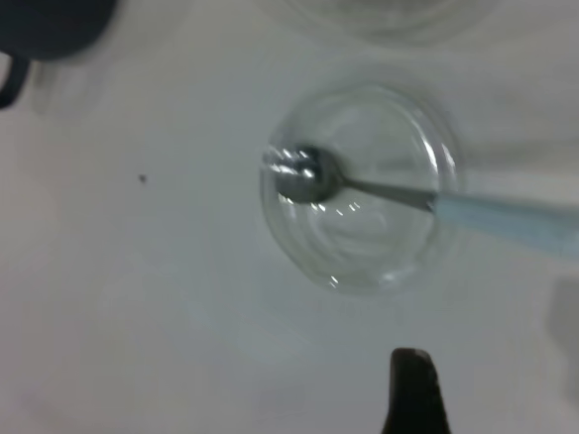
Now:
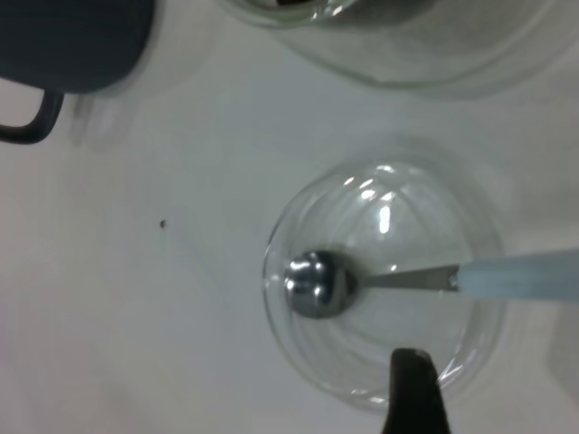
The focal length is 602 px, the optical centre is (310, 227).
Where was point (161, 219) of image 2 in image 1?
[139, 173]
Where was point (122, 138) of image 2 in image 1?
[95, 101]
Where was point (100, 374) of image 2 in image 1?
[82, 325]
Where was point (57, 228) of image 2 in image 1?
[25, 194]
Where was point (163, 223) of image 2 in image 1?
[142, 177]
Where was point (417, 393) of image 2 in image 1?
on the gripper
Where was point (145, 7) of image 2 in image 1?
out of view
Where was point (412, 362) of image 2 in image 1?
on the gripper
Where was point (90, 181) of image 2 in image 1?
[61, 145]
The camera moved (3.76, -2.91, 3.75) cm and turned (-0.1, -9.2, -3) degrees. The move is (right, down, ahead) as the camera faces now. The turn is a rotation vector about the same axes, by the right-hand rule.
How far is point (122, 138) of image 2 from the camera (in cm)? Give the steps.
Match in image 1: (95, 101)
Lens distortion: small
Without the rotation = (95, 101) rotated by (0.1, 9.2, 3) degrees = (205, 97)
Parallax in x = 205 - 122 = 83 px
Pixels from centre = 205 - 310 = -105 px
Depth = (focal length * move right - pixels from centre * move ahead) / parallax = (602 * 3.76 - (-105) * 3.75) / 83 = (2263.52 - (-393.75)) / 83 = 2657.27 / 83 = 32.0 cm
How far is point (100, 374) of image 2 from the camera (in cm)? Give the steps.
Match in image 1: (82, 325)
Lens distortion: small
Without the rotation = (82, 325) rotated by (0.1, 9.2, 3) degrees = (183, 310)
Parallax in x = 183 - 100 = 83 px
Pixels from centre = 183 - 310 = -127 px
Depth = (focal length * move right - pixels from centre * move ahead) / parallax = (602 * 3.76 - (-127) * 3.75) / 83 = (2263.52 - (-476.25)) / 83 = 2739.77 / 83 = 33.0 cm
